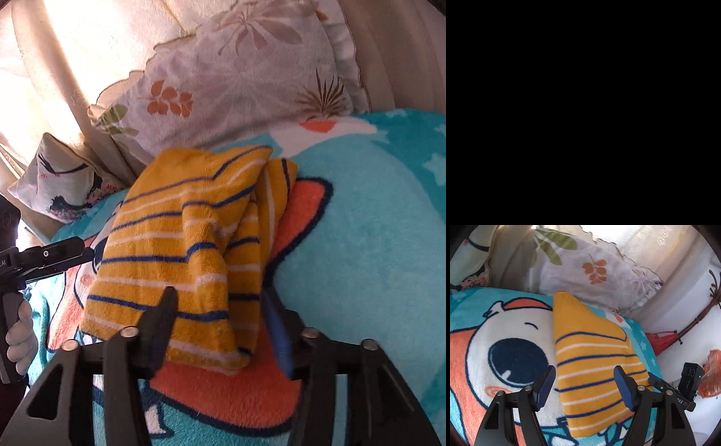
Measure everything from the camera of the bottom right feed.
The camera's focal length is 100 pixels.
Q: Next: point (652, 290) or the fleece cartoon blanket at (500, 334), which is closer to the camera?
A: the fleece cartoon blanket at (500, 334)
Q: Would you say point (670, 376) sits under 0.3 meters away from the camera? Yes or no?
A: no
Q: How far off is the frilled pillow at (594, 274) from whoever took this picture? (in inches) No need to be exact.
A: approx. 9 inches
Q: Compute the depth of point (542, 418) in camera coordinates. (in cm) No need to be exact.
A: approx. 11 centimeters
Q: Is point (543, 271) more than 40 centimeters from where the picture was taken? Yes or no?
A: no
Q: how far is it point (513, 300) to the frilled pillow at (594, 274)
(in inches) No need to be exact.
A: approx. 8 inches
